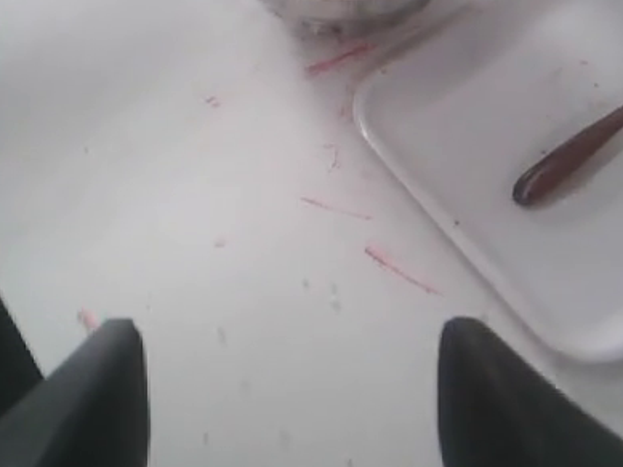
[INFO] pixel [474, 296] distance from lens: 40.9 cm
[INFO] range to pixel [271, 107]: 46.5 cm
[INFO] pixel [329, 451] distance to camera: 37.9 cm
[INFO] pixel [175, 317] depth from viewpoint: 41.2 cm
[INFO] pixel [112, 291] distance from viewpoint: 42.0 cm
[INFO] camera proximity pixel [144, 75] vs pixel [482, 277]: Pixel [482, 277]
